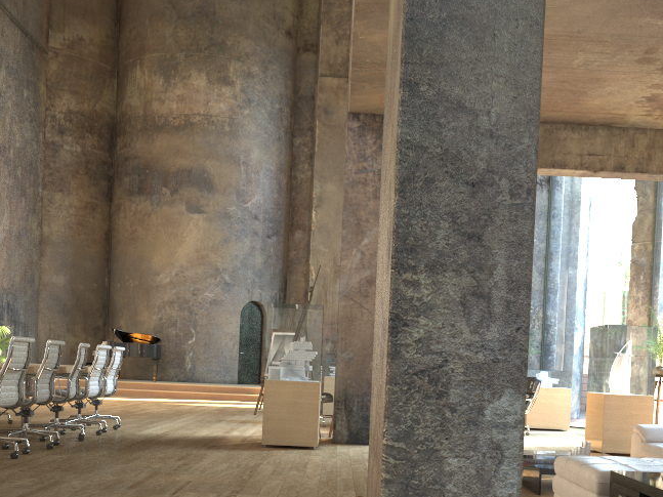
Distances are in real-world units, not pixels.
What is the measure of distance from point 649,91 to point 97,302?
62.3 feet

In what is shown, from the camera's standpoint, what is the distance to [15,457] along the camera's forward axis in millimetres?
7413

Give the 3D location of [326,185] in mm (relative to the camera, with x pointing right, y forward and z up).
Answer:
(-94, 17789, 1177)

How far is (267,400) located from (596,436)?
4.05 metres

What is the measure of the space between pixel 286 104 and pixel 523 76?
77.2ft

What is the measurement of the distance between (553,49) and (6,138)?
16.7 metres

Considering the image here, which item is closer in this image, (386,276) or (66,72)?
(386,276)

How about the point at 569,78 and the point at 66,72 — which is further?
the point at 66,72

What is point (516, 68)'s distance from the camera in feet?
9.60

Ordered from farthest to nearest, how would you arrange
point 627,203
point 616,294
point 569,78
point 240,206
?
point 627,203 → point 616,294 → point 240,206 → point 569,78

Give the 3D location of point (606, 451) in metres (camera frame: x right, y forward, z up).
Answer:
(3.23, 10.28, -2.36)

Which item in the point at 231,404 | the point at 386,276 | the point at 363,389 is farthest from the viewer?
the point at 231,404

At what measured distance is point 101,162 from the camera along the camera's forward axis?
25894mm

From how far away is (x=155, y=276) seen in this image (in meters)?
24.2

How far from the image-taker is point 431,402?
279 cm

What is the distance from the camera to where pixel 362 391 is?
34.1ft

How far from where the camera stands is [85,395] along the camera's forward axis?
1000cm

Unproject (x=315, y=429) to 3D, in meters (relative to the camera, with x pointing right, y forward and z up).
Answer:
(-0.18, 9.43, -1.92)

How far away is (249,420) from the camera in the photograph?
13.9 meters

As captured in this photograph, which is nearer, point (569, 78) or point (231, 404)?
point (569, 78)

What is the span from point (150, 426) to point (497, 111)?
9.68 m

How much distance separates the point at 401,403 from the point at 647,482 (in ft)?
7.37

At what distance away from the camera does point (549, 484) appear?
283 inches
